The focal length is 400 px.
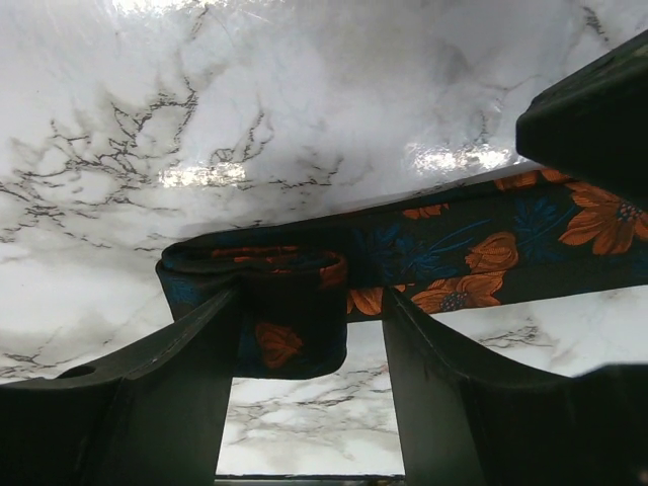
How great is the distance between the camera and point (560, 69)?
0.426 feet

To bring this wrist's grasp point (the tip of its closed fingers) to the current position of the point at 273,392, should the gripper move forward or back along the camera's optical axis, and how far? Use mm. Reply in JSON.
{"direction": "forward", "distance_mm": 60}

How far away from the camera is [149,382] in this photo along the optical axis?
0.07 meters

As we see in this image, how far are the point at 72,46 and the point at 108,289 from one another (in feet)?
0.33

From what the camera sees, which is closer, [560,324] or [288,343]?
[288,343]

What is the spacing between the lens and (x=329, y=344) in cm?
14.7

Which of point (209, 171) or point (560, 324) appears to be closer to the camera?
point (209, 171)

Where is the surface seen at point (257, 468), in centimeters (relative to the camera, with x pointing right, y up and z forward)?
(-4.3, -13.7, 24.4)

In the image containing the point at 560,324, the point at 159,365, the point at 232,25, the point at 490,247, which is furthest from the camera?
the point at 560,324

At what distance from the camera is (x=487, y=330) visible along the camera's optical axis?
0.18 m

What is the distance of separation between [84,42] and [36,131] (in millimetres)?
39

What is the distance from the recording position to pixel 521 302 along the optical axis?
0.17 metres

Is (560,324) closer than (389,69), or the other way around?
(389,69)

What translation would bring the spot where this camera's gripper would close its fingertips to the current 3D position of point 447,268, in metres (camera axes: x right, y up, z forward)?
(0.053, 0.011, 0.003)

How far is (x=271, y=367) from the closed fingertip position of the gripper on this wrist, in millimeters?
30

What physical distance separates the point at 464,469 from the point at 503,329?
0.433ft

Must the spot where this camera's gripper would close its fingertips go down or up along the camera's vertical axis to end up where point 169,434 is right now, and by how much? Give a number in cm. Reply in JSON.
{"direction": "down", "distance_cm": 2.0}

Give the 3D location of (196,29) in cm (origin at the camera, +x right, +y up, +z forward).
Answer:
(-4.2, 7.0, 12.6)

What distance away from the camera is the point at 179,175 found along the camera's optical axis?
0.494ft

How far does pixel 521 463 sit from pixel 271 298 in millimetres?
98

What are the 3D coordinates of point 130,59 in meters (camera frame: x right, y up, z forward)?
(-0.066, 0.063, 0.131)

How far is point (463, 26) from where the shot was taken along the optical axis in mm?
124

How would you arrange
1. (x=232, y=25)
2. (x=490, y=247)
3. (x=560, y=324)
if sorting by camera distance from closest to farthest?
(x=232, y=25)
(x=490, y=247)
(x=560, y=324)

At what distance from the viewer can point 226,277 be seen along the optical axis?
14.0 centimetres

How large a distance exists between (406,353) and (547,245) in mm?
79

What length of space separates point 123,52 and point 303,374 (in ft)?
0.42

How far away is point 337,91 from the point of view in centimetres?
13.5
